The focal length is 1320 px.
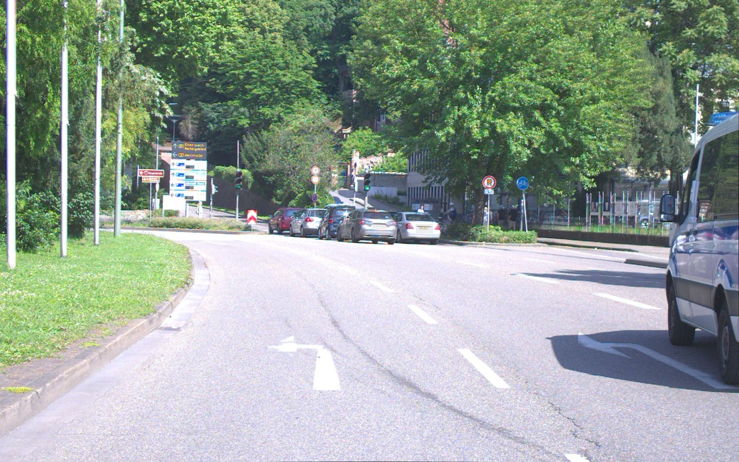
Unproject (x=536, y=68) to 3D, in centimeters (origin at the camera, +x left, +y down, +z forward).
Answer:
(-752, -696, 5844)

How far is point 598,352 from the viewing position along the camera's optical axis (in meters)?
13.8

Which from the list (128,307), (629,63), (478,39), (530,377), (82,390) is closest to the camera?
(82,390)

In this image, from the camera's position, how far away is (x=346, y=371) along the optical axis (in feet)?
39.7

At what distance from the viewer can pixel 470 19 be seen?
57.8 meters

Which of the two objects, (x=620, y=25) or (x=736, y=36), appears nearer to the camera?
(x=620, y=25)

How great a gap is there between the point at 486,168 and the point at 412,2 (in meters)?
8.47

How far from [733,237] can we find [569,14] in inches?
2024

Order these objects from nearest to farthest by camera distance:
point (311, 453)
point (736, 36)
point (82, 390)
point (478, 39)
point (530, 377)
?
point (311, 453) < point (82, 390) < point (530, 377) < point (478, 39) < point (736, 36)

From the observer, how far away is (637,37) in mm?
61879

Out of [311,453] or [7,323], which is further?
[7,323]

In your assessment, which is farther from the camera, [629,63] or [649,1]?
[649,1]

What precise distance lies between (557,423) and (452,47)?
5070 cm

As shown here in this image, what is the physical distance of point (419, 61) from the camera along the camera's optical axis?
196ft

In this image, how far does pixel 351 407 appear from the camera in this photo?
10.0 m

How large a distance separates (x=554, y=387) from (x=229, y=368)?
3.19 meters

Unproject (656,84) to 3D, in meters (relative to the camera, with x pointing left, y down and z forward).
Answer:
(-13.53, -6.60, 61.65)

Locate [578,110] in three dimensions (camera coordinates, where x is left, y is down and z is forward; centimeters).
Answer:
(-970, -529, 6054)

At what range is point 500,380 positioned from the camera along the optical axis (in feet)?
38.0

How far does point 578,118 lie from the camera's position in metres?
60.1

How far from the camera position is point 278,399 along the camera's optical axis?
10374mm

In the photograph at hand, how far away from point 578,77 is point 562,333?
46602 millimetres

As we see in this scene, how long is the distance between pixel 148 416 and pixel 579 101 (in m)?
52.3
